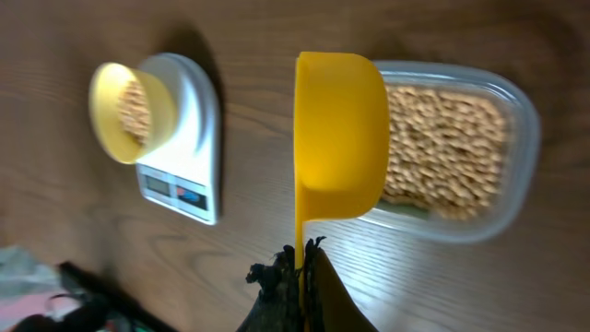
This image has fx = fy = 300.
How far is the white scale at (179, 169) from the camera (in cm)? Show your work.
True span ≈ 21.8 cm
Edge pixels: (177, 211), (179, 55)
Span in the image = √((179 − 177)² + (211 − 55)²) = 156 px
Depth = focal length × true span ÷ span in the image = 300 × 21.8 ÷ 156 = 41.9 cm
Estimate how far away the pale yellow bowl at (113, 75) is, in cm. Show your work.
True span ≈ 12.1 cm
Edge pixels: (100, 66), (155, 148)
Span in the image = √((155 − 100)² + (148 − 66)²) = 99 px
Depth = focal length × true span ÷ span in the image = 300 × 12.1 ÷ 99 = 36.7 cm
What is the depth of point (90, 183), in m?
0.58
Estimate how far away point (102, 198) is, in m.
0.57
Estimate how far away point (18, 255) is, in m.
0.94
